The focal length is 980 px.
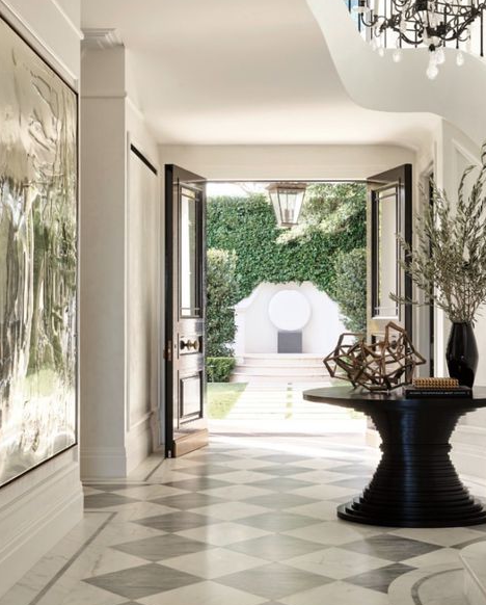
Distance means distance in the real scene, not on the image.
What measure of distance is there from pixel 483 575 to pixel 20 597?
6.23 feet

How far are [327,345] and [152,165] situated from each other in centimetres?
1039

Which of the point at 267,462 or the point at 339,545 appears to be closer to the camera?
the point at 339,545

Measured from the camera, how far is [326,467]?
25.7 feet

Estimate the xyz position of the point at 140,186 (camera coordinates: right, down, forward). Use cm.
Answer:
(-87, -99, 841)

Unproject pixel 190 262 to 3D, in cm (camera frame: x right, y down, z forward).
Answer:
(-50, -39, 949)

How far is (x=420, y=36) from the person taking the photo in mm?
5246

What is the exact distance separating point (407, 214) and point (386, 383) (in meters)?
3.47

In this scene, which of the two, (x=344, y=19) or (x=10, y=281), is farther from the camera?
(x=344, y=19)

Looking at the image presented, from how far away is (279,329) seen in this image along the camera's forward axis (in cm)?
1918

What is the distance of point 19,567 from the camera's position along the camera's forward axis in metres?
4.43

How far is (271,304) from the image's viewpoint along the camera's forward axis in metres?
19.3

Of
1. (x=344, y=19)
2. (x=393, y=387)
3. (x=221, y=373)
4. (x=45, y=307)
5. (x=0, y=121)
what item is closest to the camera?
(x=0, y=121)

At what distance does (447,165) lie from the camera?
776 cm

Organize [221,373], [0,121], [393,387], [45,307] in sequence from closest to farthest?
1. [0,121]
2. [45,307]
3. [393,387]
4. [221,373]

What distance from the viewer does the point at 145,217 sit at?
875 centimetres

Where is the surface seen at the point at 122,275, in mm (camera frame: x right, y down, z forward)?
(-868, -192, 7125)

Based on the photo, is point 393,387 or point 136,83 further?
point 136,83

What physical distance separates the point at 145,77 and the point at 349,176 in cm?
310

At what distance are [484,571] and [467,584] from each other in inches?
10.6

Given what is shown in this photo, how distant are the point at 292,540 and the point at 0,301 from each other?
6.97ft

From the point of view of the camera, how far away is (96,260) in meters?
7.11

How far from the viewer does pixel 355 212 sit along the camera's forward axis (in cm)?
1825
